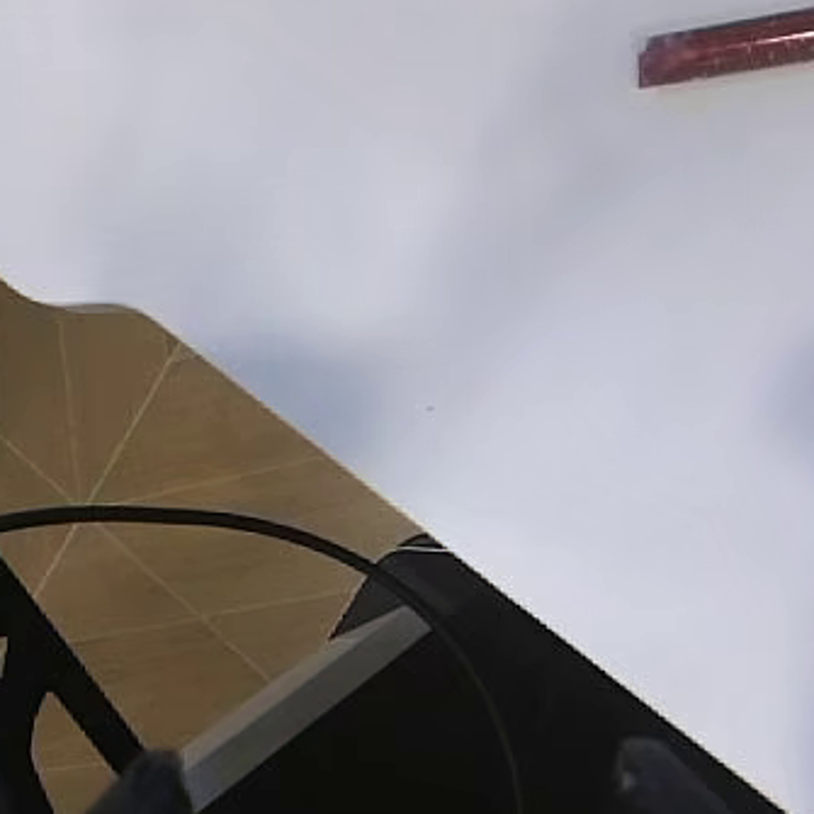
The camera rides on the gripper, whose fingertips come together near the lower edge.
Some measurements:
Query: Determine if the end effector, advanced 0.5m along its pointing direction, would still be short of the red glitter glue tube. Answer yes or no.
Result: No.
Query: to reach the red glitter glue tube do the jaws go right? Answer yes or no.
Result: Yes.
